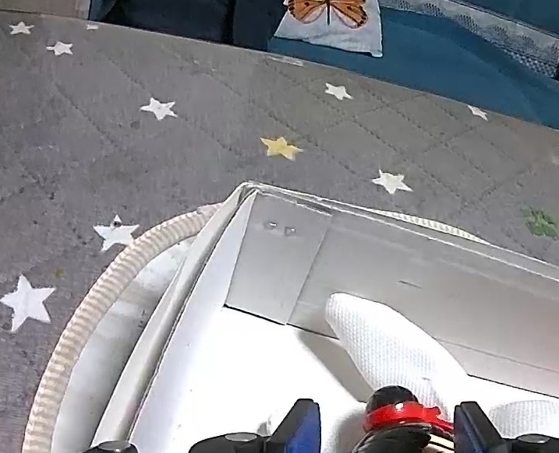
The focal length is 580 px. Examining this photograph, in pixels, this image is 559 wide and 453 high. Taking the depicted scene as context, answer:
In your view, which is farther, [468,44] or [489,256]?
[468,44]

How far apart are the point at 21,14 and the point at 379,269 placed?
37.7cm

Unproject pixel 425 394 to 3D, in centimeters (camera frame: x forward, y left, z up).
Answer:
(19.7, -5.1, -6.0)

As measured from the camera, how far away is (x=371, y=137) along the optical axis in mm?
391

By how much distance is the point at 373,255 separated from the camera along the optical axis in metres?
0.218

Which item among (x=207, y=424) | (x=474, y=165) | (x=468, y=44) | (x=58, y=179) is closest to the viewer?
(x=207, y=424)

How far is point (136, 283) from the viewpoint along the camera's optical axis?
246mm

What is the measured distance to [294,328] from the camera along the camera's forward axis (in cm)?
24.6

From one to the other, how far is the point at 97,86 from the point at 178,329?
250mm

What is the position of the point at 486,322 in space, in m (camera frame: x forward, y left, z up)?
(0.226, -0.085, -0.039)

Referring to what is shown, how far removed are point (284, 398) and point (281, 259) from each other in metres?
0.054

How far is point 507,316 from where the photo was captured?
0.730 ft

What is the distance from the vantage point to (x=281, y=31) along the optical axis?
136.2 centimetres

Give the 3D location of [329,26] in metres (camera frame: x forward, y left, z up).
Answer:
(1.374, -0.108, 0.492)

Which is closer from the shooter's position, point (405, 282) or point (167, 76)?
point (405, 282)

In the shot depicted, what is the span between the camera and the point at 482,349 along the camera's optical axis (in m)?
0.235

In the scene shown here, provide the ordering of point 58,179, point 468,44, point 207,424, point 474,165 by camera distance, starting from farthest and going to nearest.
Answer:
point 468,44 > point 474,165 > point 58,179 > point 207,424

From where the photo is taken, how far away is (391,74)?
1342 millimetres

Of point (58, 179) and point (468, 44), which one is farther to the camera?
point (468, 44)

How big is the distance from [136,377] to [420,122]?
0.345m

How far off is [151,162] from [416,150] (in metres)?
0.184

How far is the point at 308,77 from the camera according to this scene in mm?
439
